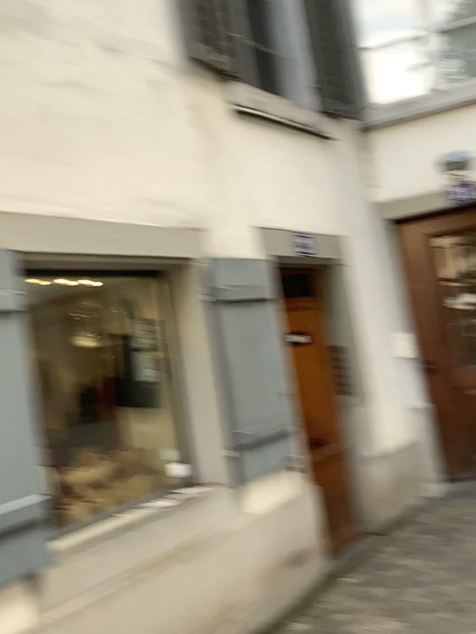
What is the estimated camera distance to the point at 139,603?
3.85 m

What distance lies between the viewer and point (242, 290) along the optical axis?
16.0 ft

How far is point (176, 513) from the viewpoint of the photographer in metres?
4.15

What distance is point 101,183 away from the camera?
13.5 feet

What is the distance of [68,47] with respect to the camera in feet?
13.4

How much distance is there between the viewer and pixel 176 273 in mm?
4754

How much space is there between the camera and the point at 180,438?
4866 millimetres

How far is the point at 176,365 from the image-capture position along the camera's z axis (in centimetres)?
483

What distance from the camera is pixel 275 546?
487cm
